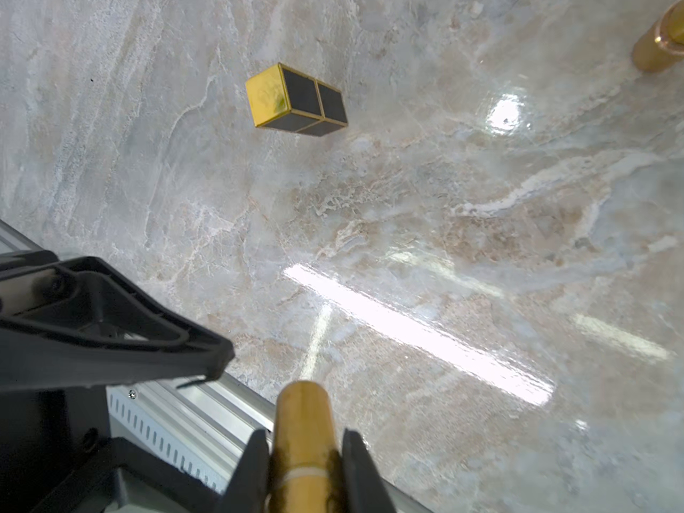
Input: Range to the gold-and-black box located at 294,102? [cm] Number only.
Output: 17.6
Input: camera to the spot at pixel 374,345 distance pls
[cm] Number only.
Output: 26.1
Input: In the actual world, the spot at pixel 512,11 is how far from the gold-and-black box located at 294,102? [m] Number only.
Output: 0.124
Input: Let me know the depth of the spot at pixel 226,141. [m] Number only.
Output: 0.279
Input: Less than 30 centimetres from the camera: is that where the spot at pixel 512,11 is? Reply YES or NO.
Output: YES
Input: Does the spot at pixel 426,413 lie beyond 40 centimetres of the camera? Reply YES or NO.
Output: NO
